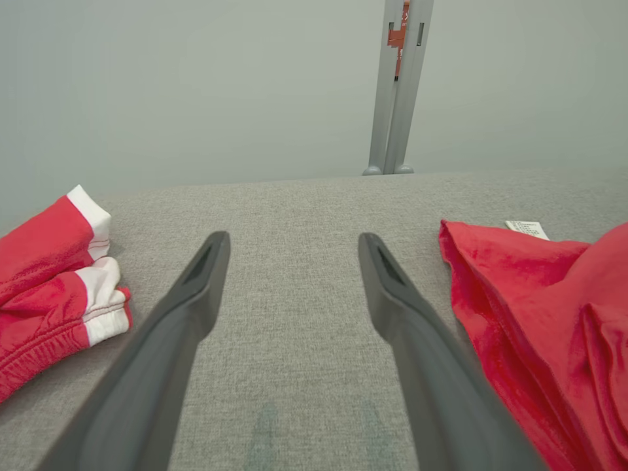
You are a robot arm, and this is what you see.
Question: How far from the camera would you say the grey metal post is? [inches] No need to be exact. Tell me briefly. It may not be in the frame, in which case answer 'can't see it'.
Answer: The grey metal post sits about 23 inches away.

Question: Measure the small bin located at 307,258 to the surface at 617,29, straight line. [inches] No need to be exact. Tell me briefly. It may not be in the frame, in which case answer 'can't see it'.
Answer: can't see it

